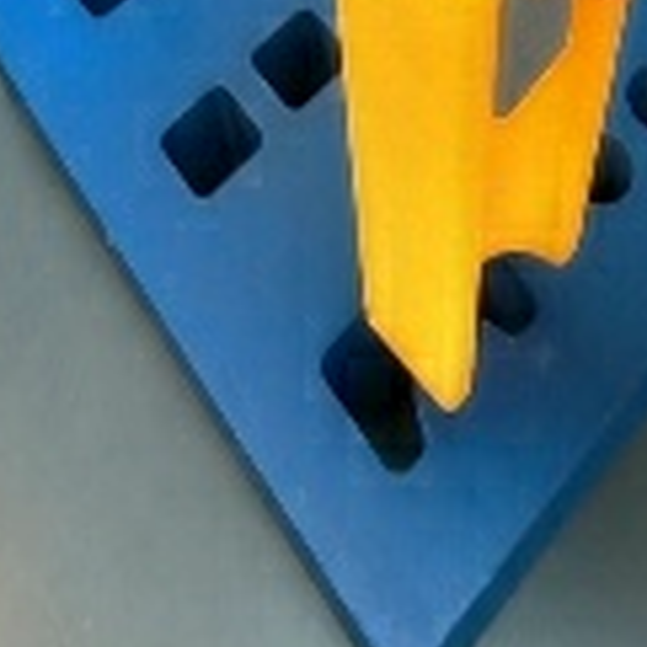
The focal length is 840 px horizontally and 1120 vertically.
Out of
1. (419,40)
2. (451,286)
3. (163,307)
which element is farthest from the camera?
(163,307)

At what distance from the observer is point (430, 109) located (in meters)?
0.126

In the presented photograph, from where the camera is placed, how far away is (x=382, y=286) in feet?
0.583

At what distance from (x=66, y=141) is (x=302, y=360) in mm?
88

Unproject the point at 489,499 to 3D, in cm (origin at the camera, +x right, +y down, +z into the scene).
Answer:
(3.9, 3.1, 19.6)

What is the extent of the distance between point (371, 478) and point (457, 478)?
2.0cm

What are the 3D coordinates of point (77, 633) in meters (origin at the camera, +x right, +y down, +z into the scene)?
(-0.067, 0.064, 0.249)

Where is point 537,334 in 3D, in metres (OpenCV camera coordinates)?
(0.054, 0.002, 0.207)

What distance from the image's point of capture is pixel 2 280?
0.292 meters

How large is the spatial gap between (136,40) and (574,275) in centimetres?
14.1

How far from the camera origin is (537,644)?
231mm

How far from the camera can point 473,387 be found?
205 millimetres

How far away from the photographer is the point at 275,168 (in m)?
0.234

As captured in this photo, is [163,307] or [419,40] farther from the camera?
[163,307]

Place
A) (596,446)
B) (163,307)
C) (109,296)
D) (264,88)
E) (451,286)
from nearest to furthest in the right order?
(451,286) < (596,446) < (163,307) < (264,88) < (109,296)

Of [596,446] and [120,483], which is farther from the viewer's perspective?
[120,483]

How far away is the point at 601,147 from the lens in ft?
0.755

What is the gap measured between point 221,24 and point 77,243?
0.081 m

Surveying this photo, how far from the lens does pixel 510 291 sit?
8.77 inches

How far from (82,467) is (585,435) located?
0.495ft

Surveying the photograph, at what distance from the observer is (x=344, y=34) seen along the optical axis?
0.133m

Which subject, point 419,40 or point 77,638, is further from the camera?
point 77,638

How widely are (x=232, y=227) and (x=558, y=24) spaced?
0.390 ft
